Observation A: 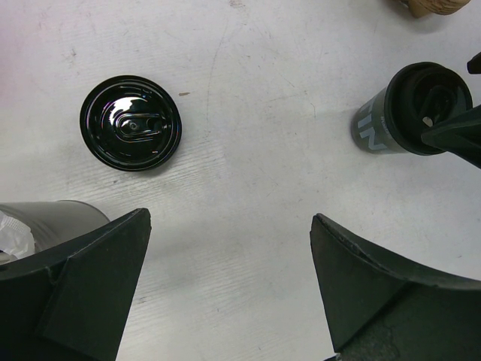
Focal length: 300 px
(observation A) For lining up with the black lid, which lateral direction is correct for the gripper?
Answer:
Left
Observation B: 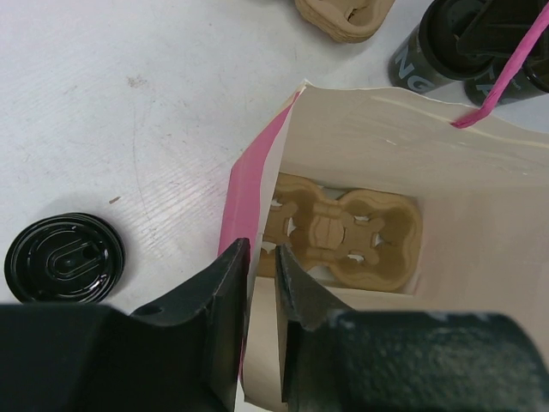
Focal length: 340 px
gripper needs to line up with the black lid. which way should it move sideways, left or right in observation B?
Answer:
Left
